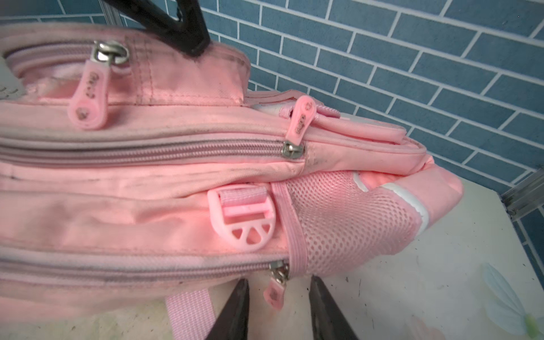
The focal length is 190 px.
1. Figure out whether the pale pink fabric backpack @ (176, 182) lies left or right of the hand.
Left.
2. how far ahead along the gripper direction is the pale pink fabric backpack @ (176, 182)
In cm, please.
Approx. 2.4 cm.
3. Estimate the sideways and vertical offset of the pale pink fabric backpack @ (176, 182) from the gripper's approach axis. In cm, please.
Left: 5.1 cm, then up: 4.1 cm.
